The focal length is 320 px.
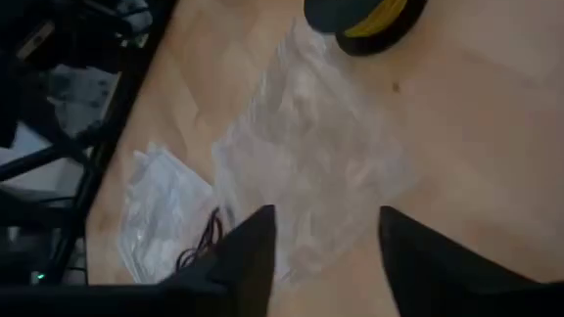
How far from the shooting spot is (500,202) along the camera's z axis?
131mm

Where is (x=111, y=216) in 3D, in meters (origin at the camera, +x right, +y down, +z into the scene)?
(-0.283, 0.097, 0.532)

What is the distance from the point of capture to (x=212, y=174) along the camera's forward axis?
0.312m

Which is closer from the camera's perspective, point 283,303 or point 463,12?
point 463,12

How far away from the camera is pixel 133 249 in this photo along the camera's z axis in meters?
0.423

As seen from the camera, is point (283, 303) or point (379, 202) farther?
point (283, 303)

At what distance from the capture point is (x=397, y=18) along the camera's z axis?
0.179 meters

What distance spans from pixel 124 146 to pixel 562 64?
56.8 cm

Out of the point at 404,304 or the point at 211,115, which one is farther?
the point at 211,115

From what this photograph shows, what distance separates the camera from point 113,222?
517 mm

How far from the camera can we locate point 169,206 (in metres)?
0.368

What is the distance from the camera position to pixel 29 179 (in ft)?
2.138

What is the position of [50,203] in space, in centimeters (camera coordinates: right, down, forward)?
(-46.1, 9.1, 64.0)

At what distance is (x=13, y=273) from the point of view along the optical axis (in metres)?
0.720

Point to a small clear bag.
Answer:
[309,161]

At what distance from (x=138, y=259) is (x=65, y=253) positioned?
430 mm

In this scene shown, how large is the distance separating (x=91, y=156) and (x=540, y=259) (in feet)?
2.226

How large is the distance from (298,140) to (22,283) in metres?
0.819
